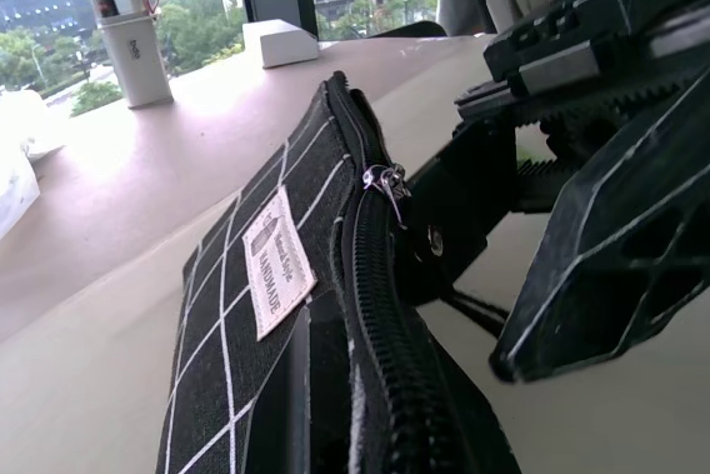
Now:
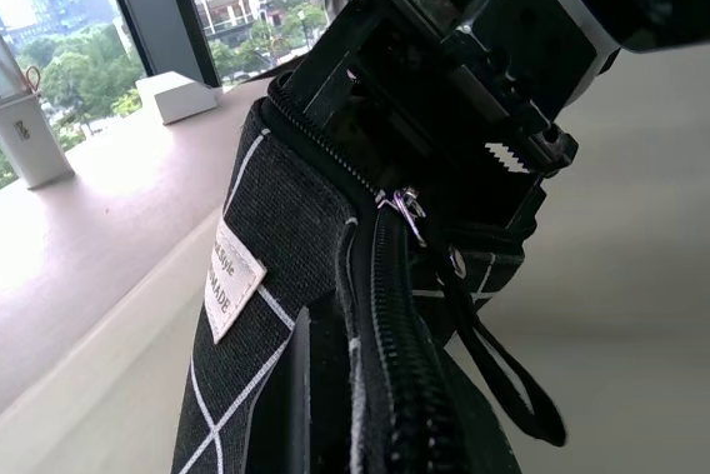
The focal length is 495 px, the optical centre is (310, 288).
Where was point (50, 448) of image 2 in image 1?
[135, 316]
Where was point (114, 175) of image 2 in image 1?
[211, 106]
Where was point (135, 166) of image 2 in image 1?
[232, 101]
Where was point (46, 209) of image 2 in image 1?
[144, 126]
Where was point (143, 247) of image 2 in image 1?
[235, 167]
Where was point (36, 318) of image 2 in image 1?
[129, 212]
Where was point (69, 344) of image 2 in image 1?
[158, 237]
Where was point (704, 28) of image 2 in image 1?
out of view
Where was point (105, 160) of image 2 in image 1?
[203, 93]
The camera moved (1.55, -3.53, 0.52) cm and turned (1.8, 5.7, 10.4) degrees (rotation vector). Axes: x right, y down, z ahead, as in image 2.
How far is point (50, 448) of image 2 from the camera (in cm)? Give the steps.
Same point in image 1: (135, 316)
Lens distortion: small
With the camera's turn undone = (135, 316) rotated by (-1.8, -5.7, -10.4) degrees = (87, 370)
Parallax in y = 370 − 448 = -78 px
Pixels from centre = 370 − 288 = 82 px
Depth = (focal length × move down − pixels from centre × move ahead) / parallax = (495 × (-3.53) − 82 × 0.52) / (-78) = (-1747.35 − 42.64) / (-78) = -1789.99 / (-78) = 22.9 cm
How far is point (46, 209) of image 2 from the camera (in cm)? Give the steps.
Same point in image 1: (144, 126)
Lens distortion: small
With the camera's turn undone = (144, 126) rotated by (-1.8, -5.7, -10.4) degrees = (63, 175)
Parallax in y = 175 − 209 = -34 px
Pixels from centre = 175 − 288 = -113 px
Depth = (focal length × move down − pixels from centre × move ahead) / parallax = (495 × (-3.53) − (-113) × 0.52) / (-34) = (-1747.35 − (-58.76)) / (-34) = -1688.59 / (-34) = 49.7 cm
